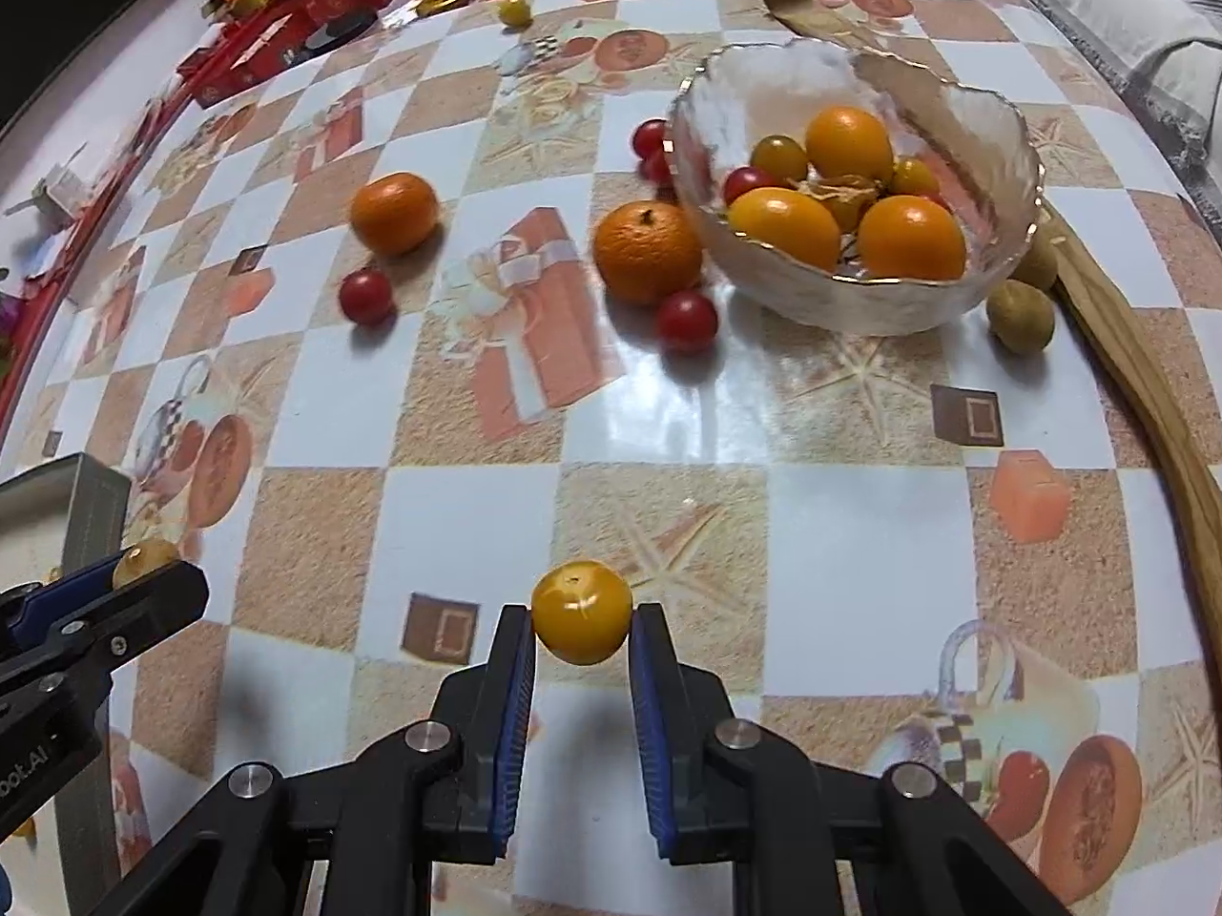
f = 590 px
Before the grasp: does the red tomato at (685,318) fit within a 0.03m grip aperture? Return a boolean.
=> true
I want to know how far the orange at (648,254) is from the yellow tomato at (579,607).
=> 0.113m
